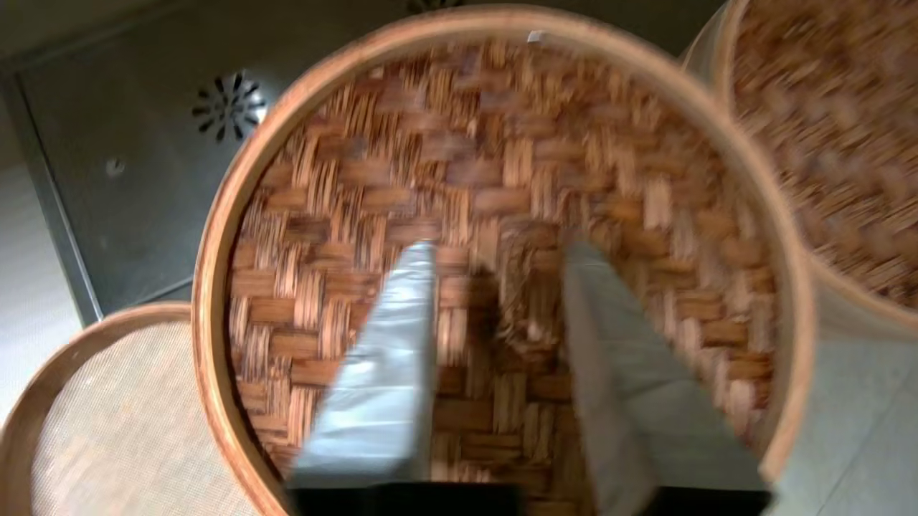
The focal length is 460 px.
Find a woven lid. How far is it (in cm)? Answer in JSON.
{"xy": [110, 452], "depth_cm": 41.6}
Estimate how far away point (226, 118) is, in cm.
48.0
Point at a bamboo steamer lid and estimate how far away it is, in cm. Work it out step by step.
Pixel: (495, 127)
Endpoints: (199, 260), (800, 260)
Size in the image = 800 - 199 = 601 px
True size: about 27.2 cm
Distance = focal length * true size / size in the image = 460 * 27.2 / 601 = 20.8 cm
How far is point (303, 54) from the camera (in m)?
0.48
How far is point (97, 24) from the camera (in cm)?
48.9
